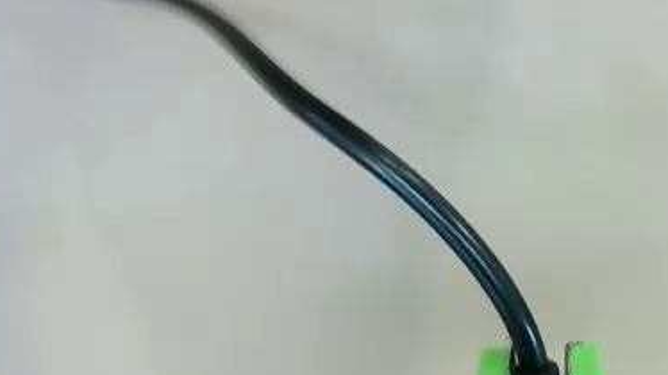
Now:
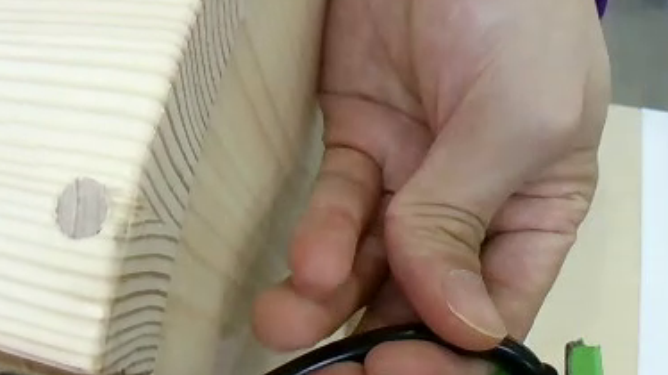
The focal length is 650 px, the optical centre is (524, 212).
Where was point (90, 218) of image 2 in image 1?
out of view
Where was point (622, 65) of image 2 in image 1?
out of view
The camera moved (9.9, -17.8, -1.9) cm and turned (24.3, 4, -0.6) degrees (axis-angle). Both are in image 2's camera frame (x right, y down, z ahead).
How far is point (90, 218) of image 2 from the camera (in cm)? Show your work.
Match in image 1: out of view, so can't triangulate
Estimated depth ≈ 7.1 cm
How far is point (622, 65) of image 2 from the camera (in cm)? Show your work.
Match in image 1: out of view, so can't triangulate
Estimated depth ≈ 159.4 cm
